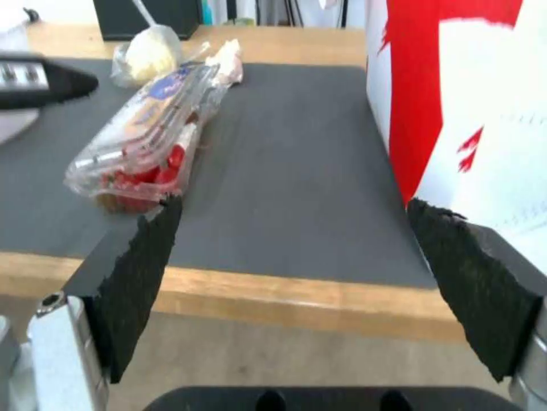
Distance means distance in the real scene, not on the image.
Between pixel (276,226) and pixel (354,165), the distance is 12.2 centimetres.
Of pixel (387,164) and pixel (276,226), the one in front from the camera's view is pixel (276,226).
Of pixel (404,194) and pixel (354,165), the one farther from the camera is pixel (354,165).
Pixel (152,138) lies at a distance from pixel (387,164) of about 25.8 centimetres.
